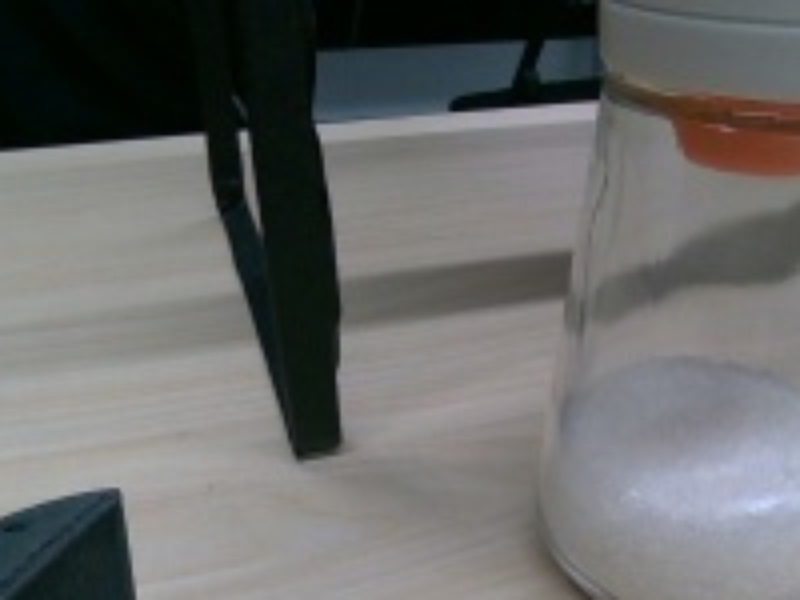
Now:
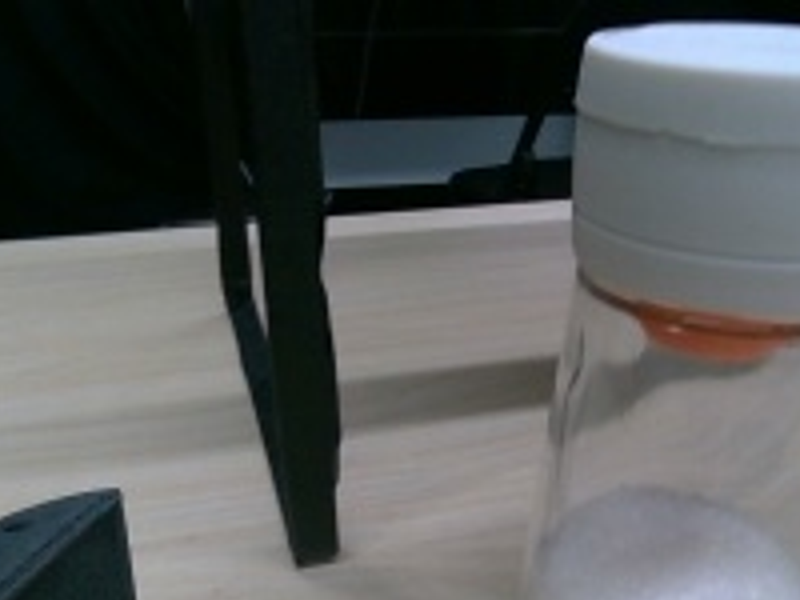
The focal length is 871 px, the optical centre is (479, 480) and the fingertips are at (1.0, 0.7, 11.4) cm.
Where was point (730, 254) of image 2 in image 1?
[795, 21]
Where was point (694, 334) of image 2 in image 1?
[745, 132]
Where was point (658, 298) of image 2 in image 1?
[703, 87]
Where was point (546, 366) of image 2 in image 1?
[559, 258]
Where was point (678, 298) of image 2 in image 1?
[727, 84]
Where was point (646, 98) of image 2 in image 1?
out of view
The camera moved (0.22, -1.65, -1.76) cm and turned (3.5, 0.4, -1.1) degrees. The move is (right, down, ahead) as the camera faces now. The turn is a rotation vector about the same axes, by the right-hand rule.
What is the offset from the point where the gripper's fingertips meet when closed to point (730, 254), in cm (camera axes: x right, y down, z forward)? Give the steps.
Same point in image 1: (795, 21)
Lens distortion: small
Without the rotation = (795, 21) rotated by (-3.5, -0.4, 1.1) degrees = (787, 94)
Parallax in y = 94 - 254 = -160 px
Pixels from centre = 94 - 480 = -386 px
Depth = (focal length × move down - pixels from centre × move ahead) / parallax = (871 × (-1.65) - (-386) × (-1.76)) / (-160) = (-1437.15 - 679.36) / (-160) = -2116.51 / (-160) = 13.2 cm
Right of the camera = (x - centre x) × depth / focal length = (730 - 479) × 13.2 / 871 = 3.8 cm
Down from the camera = (y - centre y) × depth / focal length = (254 - 480) × 13.2 / 871 = -3.4 cm
Offset = (right, down, depth) - fingertips = (3.8, -3.4, 13.2) - (1.0, 0.7, 11.4) = (2.8, -4.1, 1.8) cm
Between the fingers? no
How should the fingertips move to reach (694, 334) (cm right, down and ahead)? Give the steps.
Same point in image 1: (745, 132)
Lens distortion: small
Without the rotation = (745, 132) rotated by (-3.5, -0.4, 1.1) degrees = (739, 198)
Parallax in y = 198 - 334 = -136 px
Pixels from centre = 198 - 480 = -282 px
Depth = (focal length × move down - pixels from centre × move ahead) / parallax = (871 × (-1.65) - (-282) × (-1.76)) / (-136) = (-1437.15 - 496.32) / (-136) = -1933.47 / (-136) = 14.2 cm
Right of the camera = (x - centre x) × depth / focal length = (694 - 479) × 14.2 / 871 = 3.5 cm
Down from the camera = (y - centre y) × depth / focal length = (334 - 480) × 14.2 / 871 = -2.4 cm
Offset = (right, down, depth) - fingertips = (3.5, -2.4, 14.2) - (1.0, 0.7, 11.4) = (2.5, -3.1, 2.8) cm
Between the fingers? no
